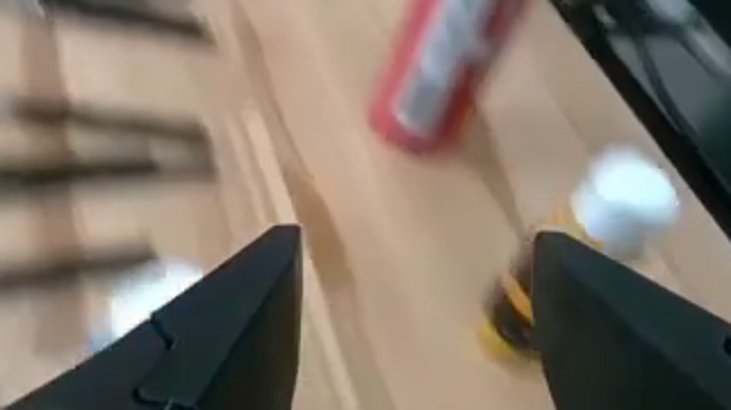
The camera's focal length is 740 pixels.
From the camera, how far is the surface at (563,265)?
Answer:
9.4 cm
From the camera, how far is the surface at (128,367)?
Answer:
6.7 cm
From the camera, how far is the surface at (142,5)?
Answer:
37.9 cm
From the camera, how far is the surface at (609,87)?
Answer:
46.8 cm
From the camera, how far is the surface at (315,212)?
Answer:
33.2 cm
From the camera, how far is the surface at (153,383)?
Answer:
6.4 cm
